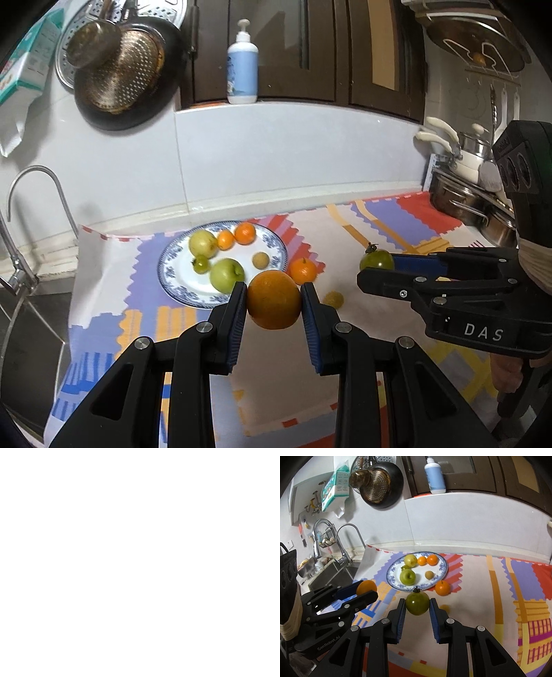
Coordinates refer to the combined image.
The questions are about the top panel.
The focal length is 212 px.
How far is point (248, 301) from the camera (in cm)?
11.1
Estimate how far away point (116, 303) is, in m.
0.26
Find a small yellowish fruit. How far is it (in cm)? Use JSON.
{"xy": [333, 299], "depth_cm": 25.5}
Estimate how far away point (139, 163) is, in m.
0.33
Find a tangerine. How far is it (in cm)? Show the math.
Pixel: (303, 270)
Edge pixels: (294, 260), (312, 281)
Apparent span = sqrt((312 - 294)^2 + (281 - 260)^2) = 28 px
Real span: about 4.0 cm
Depth = focal length * real span / apparent span = 212 * 4.0 / 28 = 30.3 cm
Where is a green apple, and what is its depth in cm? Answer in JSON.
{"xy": [227, 275], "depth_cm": 26.5}
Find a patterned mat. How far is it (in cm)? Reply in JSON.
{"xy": [359, 241], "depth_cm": 39.4}
